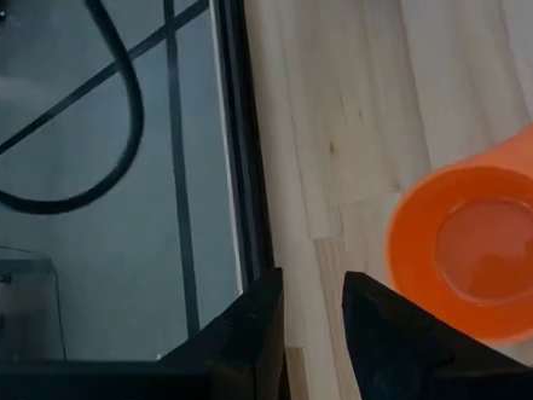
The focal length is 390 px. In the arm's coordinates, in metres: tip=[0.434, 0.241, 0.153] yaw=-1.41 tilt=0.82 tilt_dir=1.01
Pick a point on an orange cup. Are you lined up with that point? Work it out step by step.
Orange cup: pixel (499, 247)
Going straight down, the gripper lands at: (469, 285)
Gap right in the image ≈ 0.018 m
Gap up in the image ≈ 0.021 m
Image right, in the arm's axes = (cos(yaw), sin(yaw)) = (cos(-1.41), sin(-1.41)) = (0.160, -0.987)
Image up, in the arm's axes = (-sin(yaw), cos(yaw)) = (0.987, 0.160)
Move = gap right × image right + gap up × image up = 0.018 × (0.160, -0.987) + 0.021 × (0.987, 0.160) = (0.024, -0.014) m
New position = tip + move = (0.434, 0.241) + (0.024, -0.014) = (0.458, 0.227) m
Distance to move = √(0.024² + (-0.014)²) = 0.028 m
Lined up (within 0.02 m)? 0.028 ≥ 0.02, so no
